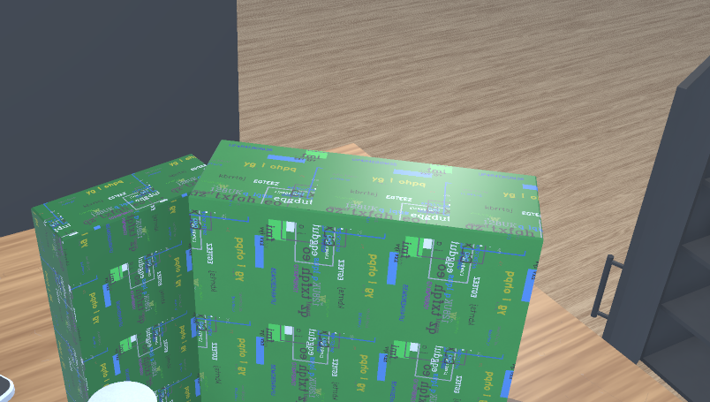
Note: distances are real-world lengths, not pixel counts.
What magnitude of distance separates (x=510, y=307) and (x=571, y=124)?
2.519 m

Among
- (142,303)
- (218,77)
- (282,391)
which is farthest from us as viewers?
(218,77)

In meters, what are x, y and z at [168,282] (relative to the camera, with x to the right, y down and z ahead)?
(-0.105, 0.045, 0.452)

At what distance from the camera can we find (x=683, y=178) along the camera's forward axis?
137.5 cm

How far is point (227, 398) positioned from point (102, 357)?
76mm

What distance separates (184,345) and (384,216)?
19.1cm

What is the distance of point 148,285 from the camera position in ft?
1.455

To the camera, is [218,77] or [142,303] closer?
[142,303]

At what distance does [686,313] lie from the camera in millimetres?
1690

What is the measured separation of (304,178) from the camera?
0.378 m

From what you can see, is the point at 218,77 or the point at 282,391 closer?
the point at 282,391

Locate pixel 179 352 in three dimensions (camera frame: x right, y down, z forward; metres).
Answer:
(-0.105, 0.091, 0.484)

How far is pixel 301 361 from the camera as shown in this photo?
0.405 meters

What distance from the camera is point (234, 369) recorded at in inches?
16.29

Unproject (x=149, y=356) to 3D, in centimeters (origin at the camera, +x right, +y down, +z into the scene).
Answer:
(-11.9, 9.0, 46.9)

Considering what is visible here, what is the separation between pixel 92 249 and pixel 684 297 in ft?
5.196

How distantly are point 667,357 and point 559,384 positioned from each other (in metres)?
1.342

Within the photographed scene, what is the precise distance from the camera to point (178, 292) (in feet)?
1.515

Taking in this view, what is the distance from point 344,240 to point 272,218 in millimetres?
34

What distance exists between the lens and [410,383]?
40.3 centimetres

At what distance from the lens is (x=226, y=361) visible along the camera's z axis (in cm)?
41.1

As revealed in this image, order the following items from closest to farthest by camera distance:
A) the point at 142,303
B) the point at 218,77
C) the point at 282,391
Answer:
the point at 282,391 → the point at 142,303 → the point at 218,77

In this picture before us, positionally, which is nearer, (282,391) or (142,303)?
(282,391)
